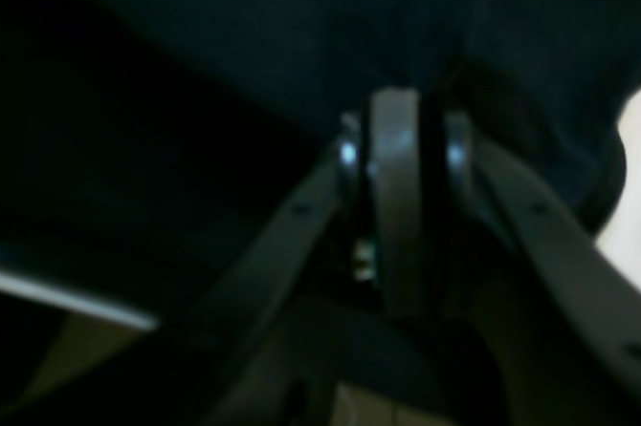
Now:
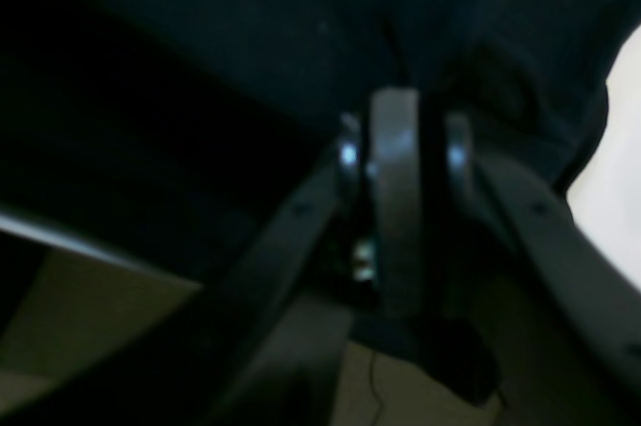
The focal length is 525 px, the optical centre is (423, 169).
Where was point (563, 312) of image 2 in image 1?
on the gripper
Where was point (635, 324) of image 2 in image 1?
on the gripper
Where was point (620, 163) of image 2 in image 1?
out of view
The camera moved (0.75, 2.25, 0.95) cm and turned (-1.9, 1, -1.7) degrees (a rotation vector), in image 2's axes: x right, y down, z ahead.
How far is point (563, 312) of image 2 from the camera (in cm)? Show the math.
In image 1: it moves with the camera, so can't triangulate
Depth ≈ 6.2 cm
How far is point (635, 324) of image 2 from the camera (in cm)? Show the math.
In image 1: it moves with the camera, so can't triangulate
Depth ≈ 6.1 cm
